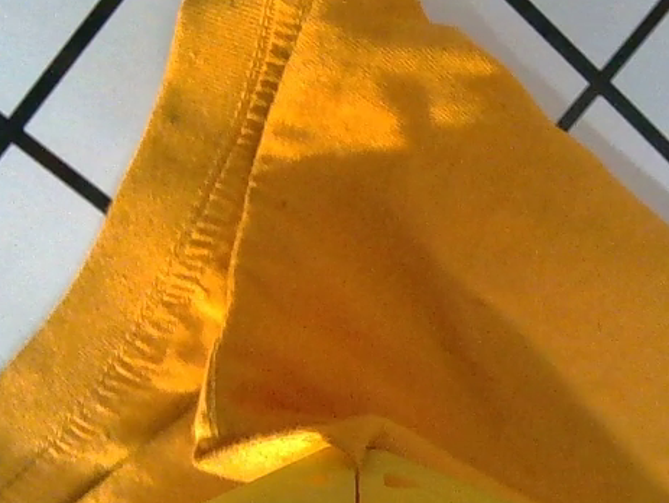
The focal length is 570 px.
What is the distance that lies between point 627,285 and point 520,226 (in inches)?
1.29

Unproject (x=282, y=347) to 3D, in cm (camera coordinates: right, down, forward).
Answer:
(-1.2, 2.2, 13.0)

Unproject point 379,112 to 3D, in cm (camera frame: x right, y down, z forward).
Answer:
(1.0, -3.1, 12.7)

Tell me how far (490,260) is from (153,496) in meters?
0.099

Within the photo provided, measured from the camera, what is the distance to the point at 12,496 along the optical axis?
0.449 feet

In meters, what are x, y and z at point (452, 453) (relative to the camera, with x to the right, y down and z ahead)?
(0.030, 0.050, 0.140)

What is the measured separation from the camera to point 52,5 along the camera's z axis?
0.130 m

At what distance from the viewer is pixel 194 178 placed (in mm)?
132

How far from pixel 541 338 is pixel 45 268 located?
0.122 m

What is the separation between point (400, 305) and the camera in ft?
0.448

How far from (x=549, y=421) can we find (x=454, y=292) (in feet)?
0.140

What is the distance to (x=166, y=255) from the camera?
0.132 metres

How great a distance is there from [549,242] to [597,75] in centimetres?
4.3

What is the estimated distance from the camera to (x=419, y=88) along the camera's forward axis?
127mm

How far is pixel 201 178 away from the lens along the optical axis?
0.132 m

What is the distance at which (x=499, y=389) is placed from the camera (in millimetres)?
141

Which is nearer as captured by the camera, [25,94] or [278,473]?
[278,473]

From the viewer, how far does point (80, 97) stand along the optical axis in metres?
0.132

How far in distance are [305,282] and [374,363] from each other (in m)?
0.026

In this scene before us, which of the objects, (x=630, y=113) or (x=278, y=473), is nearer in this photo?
(x=278, y=473)
